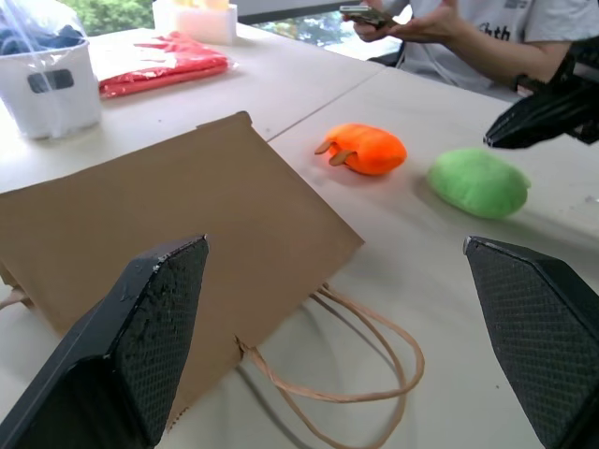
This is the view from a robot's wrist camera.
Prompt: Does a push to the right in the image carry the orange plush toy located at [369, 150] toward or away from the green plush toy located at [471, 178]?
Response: Toward.

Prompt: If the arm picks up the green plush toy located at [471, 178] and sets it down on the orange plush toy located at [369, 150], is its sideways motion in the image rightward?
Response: No.

